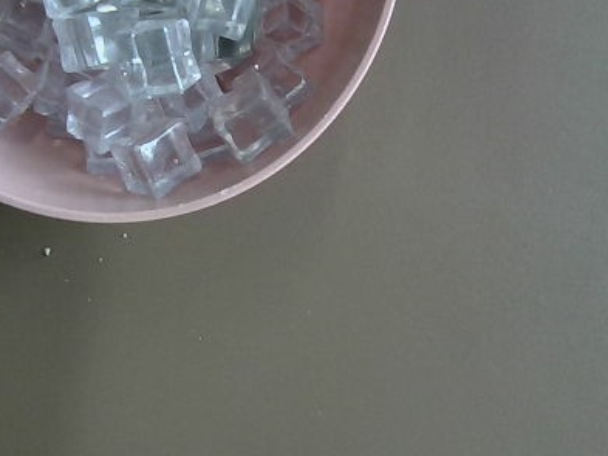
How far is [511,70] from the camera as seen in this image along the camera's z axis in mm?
331

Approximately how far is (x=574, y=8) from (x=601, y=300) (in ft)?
0.451

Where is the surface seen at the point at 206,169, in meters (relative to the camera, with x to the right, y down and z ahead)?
(-0.035, -0.021, 0.257)

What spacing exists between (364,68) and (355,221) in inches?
4.47

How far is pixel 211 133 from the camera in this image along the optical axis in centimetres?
25.7

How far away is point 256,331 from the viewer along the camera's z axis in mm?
338

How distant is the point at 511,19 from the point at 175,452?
25.6cm

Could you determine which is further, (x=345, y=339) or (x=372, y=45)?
(x=345, y=339)

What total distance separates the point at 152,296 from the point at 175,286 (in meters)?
0.012

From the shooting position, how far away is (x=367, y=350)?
344mm

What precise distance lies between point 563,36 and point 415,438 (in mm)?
201

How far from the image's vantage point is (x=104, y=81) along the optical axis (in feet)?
0.795

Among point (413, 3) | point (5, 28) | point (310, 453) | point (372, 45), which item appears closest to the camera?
point (372, 45)

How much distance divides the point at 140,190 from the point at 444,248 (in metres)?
0.154

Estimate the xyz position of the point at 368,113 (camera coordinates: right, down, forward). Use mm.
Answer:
(30, -53, 329)

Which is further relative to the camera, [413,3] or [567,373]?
[567,373]

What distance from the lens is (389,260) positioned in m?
0.339

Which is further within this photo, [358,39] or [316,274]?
[316,274]

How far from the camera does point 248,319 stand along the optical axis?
0.337 metres

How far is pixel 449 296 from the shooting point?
343mm

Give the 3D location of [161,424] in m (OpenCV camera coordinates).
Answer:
(-0.068, 0.093, 0.340)

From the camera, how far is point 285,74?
268 millimetres

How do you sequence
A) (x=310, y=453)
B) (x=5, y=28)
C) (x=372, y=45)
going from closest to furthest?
1. (x=372, y=45)
2. (x=5, y=28)
3. (x=310, y=453)
